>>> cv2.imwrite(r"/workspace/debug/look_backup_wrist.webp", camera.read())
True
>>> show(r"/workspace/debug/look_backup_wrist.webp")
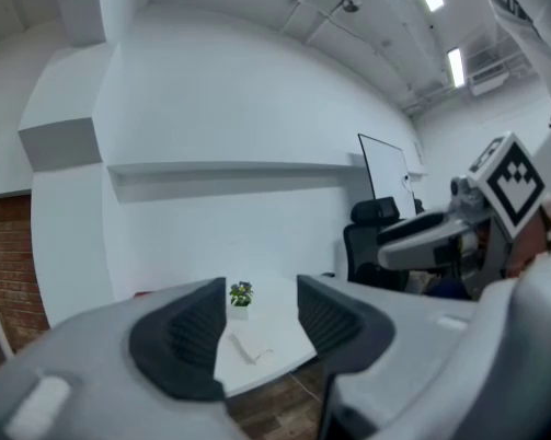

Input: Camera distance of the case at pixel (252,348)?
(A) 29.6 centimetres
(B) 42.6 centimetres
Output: B
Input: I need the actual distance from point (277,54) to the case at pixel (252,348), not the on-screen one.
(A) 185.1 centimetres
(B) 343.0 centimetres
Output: A
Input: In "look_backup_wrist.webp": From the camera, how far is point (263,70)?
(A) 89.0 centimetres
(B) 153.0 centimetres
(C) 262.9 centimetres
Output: A
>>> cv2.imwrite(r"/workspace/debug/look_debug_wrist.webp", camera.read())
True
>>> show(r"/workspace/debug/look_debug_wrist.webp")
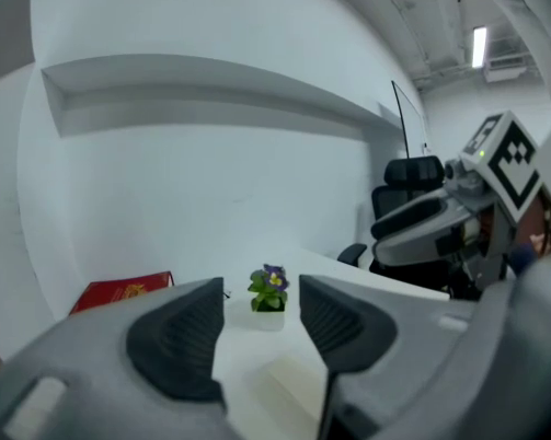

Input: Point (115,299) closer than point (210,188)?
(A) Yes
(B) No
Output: A
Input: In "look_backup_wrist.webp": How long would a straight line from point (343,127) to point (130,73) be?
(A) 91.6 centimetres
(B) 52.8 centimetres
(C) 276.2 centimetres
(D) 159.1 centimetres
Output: D
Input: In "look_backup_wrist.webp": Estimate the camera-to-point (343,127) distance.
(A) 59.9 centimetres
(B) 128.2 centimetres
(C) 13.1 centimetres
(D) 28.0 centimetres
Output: B
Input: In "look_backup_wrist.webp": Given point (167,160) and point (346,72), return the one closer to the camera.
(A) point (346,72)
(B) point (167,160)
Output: B
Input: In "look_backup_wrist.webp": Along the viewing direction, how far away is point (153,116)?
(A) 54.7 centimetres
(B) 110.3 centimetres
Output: A
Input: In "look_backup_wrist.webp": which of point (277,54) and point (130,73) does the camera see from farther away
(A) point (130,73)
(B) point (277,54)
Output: B
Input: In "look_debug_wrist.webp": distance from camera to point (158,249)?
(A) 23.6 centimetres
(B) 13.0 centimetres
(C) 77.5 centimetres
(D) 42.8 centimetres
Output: D
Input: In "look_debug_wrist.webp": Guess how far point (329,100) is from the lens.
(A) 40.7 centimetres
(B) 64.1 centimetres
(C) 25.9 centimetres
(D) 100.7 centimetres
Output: B
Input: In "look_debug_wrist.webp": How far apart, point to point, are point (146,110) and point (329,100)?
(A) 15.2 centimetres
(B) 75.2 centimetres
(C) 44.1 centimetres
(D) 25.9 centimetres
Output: B
